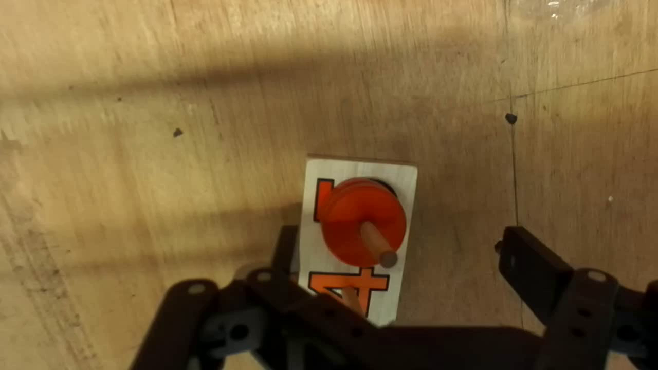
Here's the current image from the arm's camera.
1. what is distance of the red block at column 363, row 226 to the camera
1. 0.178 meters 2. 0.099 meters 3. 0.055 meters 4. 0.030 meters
1. 0.178 meters
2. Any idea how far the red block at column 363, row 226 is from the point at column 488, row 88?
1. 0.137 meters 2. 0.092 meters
2. 0.092 meters
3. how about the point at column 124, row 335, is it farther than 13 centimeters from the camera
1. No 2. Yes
2. Yes
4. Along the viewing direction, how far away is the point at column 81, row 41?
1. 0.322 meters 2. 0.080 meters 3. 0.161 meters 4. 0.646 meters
3. 0.161 meters
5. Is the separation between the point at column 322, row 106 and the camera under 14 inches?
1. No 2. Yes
2. Yes
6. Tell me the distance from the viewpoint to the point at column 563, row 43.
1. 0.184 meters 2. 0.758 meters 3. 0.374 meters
1. 0.184 meters
